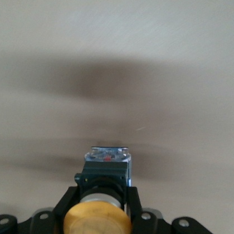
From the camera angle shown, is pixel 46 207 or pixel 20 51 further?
pixel 46 207

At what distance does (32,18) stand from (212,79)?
0.533ft

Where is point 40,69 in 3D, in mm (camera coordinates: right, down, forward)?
(-68, -42, 191)

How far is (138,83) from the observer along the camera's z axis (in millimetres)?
192

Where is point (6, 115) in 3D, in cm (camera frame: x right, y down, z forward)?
(-10.3, -0.2, 20.2)

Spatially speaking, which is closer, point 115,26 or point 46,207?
point 115,26

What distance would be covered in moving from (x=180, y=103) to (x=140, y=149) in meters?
0.06

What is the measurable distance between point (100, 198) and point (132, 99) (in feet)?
0.33

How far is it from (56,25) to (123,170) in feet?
0.43

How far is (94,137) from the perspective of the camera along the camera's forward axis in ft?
0.68

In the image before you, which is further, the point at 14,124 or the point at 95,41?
the point at 14,124

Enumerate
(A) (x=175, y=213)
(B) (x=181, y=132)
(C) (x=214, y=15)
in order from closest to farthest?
(C) (x=214, y=15), (B) (x=181, y=132), (A) (x=175, y=213)

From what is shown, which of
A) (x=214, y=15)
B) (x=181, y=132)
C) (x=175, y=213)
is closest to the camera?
(x=214, y=15)

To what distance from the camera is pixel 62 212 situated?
0.12m

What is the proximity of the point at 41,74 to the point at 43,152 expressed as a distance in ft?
0.25

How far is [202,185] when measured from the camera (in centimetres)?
21.7

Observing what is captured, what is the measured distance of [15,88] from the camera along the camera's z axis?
0.20 m

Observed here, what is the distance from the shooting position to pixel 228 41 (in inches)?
7.17

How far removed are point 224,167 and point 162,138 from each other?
7.0 centimetres

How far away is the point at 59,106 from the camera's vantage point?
199mm

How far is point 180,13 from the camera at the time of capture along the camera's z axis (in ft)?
0.58

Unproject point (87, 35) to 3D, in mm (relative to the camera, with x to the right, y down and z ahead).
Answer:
(-25, -68, 183)

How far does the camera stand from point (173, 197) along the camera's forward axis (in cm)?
22.1
